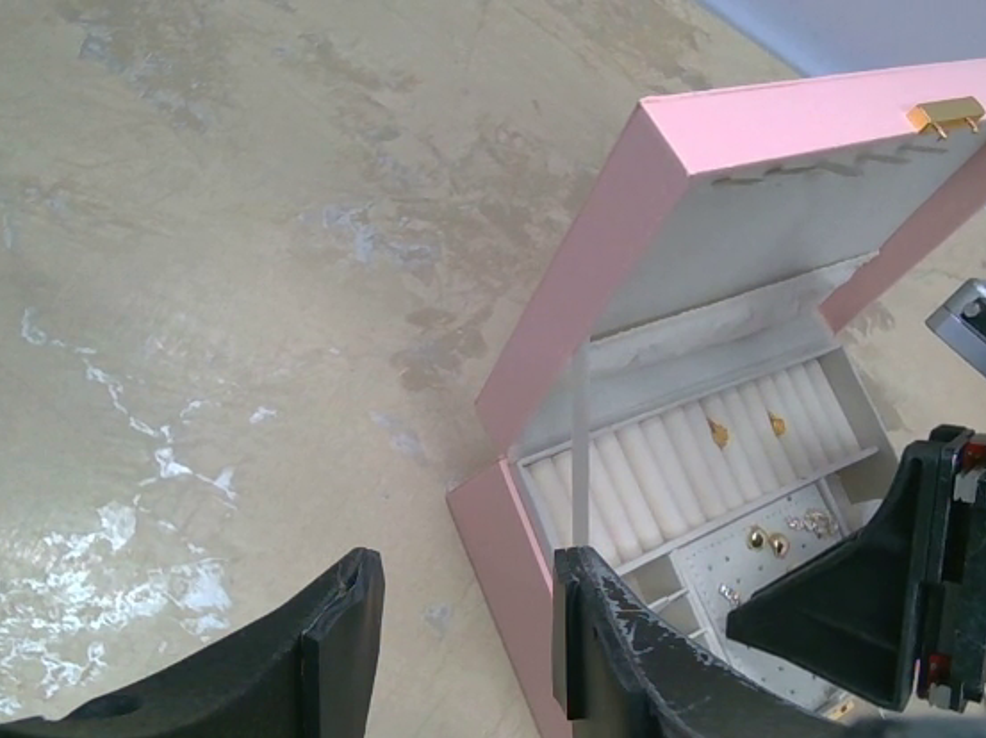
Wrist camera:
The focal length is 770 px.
Q1. If the camera pans right, does the lid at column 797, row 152 leave the frame later or earlier than whatever is at the centre right now?
A1. later

Q2. When the lid is dragged toward the photo's centre, which side of it trails, left or right?
A2. right

